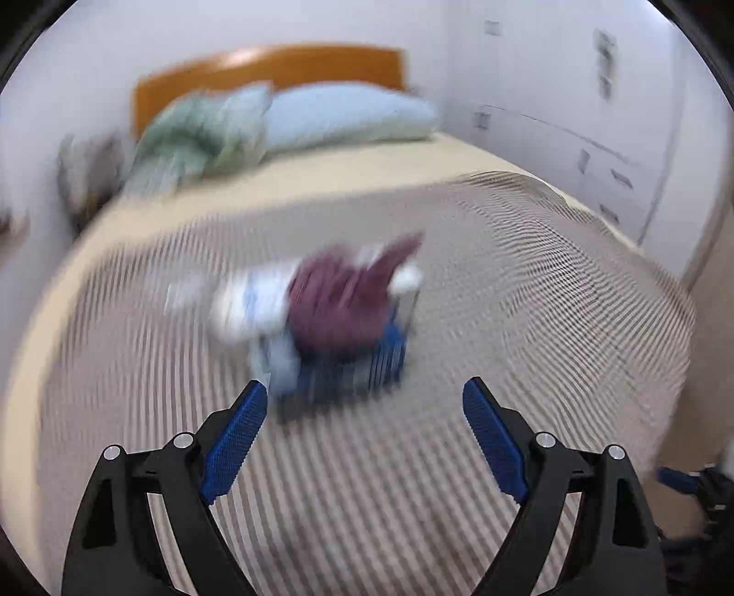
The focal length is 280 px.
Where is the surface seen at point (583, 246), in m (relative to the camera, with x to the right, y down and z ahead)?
(0.511, -0.150, 0.505)

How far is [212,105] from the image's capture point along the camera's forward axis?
1.976 ft

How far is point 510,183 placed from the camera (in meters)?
0.73

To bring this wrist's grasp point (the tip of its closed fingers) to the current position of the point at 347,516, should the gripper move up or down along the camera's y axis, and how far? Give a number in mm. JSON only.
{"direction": "down", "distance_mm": 118}

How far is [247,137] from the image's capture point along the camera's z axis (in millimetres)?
696

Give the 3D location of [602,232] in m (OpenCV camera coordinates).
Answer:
(0.696, -0.230, 0.588)

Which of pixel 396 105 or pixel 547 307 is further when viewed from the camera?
pixel 396 105

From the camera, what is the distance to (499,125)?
142.0 cm

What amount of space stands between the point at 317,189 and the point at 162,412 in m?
0.59

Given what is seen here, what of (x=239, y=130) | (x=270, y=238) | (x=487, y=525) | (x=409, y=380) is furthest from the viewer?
(x=239, y=130)

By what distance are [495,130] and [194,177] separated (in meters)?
1.78

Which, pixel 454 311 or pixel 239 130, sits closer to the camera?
pixel 454 311

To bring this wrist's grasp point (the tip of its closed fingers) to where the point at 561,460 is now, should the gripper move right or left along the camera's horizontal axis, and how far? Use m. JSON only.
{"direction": "right", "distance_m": 0.057}

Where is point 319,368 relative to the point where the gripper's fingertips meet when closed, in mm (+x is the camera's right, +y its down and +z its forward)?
(-33, 8, 77)

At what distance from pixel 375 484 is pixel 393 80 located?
6.813ft

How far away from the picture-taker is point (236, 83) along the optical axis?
105.8 cm

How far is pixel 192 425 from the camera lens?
21.3 centimetres

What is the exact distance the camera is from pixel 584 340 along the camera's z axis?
11.88 inches

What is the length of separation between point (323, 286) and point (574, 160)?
64.14 inches

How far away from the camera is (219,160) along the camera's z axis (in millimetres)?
682

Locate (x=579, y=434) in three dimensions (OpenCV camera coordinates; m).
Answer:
(0.220, 0.126, 0.208)

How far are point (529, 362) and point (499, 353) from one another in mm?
39

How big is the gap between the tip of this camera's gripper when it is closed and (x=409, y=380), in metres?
0.14

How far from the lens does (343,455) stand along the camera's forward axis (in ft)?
0.68

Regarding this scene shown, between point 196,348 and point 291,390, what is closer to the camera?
point 291,390

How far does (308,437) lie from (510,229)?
21.19 inches

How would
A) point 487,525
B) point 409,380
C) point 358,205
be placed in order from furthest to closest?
point 358,205 > point 409,380 > point 487,525
